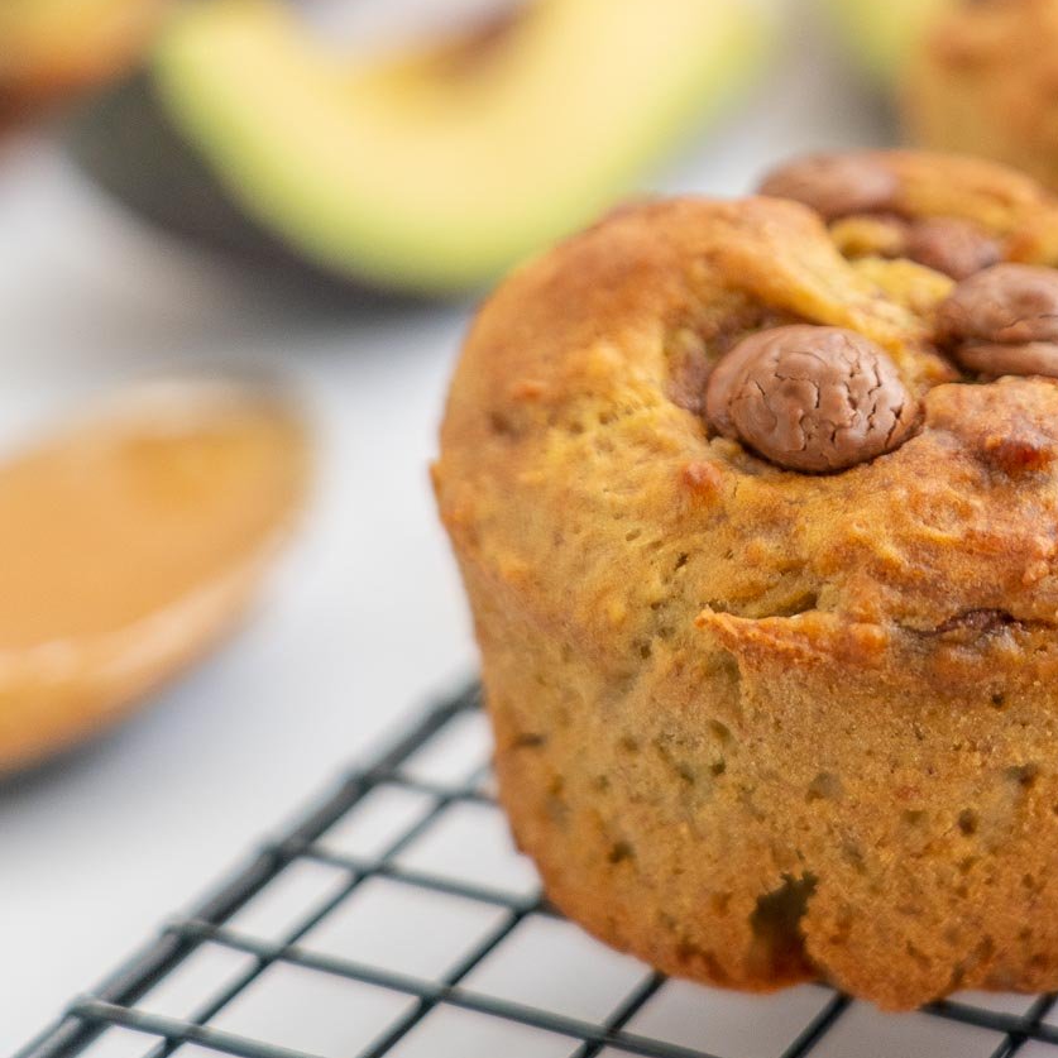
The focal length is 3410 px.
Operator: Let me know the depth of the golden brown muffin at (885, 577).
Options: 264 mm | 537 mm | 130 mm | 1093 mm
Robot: 264 mm
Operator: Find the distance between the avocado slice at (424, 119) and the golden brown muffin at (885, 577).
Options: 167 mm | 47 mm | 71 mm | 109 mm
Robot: 167 mm
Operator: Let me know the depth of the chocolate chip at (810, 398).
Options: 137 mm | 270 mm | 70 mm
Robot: 270 mm
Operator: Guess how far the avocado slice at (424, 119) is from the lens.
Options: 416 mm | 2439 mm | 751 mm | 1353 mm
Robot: 416 mm
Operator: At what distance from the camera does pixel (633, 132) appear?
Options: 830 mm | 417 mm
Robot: 417 mm
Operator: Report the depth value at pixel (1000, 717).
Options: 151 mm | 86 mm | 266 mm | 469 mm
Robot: 266 mm
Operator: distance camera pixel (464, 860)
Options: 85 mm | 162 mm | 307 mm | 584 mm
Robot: 307 mm
